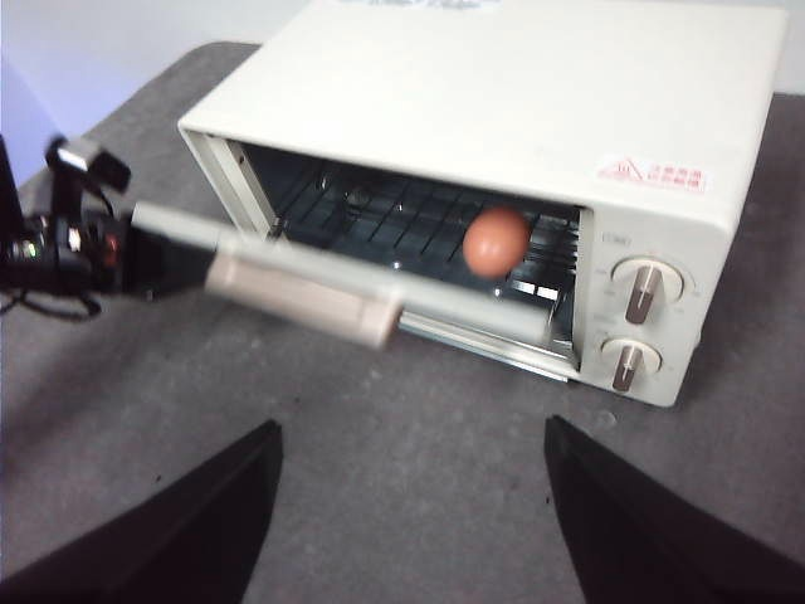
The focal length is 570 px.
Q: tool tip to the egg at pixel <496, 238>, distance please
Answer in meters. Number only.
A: 0.273
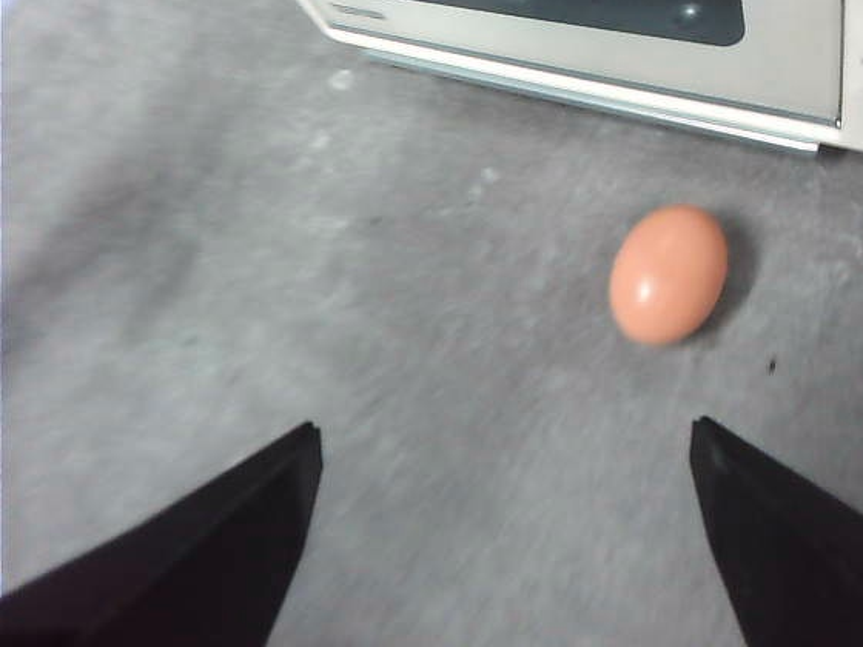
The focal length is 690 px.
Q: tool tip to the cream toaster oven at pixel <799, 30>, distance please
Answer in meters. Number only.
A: 0.184
